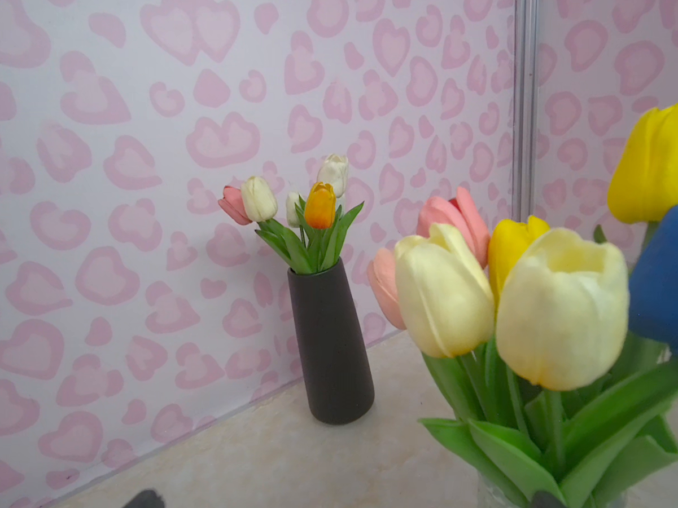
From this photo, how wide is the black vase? It measures about 84 mm.
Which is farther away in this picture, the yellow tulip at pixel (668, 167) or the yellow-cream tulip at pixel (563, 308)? The farther one is the yellow tulip.
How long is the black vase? About 203 mm.
